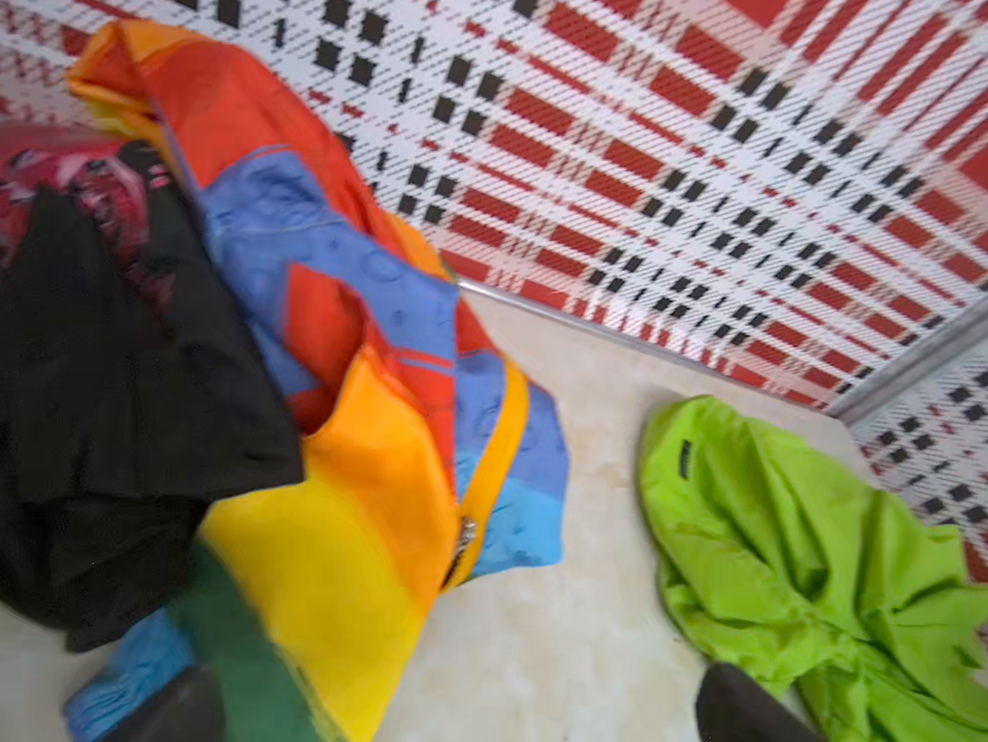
- How far is the lime-green cloth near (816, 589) in front of your fingers, counting only the gripper's forward direction? (in m) Digits only.
= 0.236
- left/right distance from the fingertips to the lime-green cloth
(in m) Digits only. Positive means left.
= -0.295
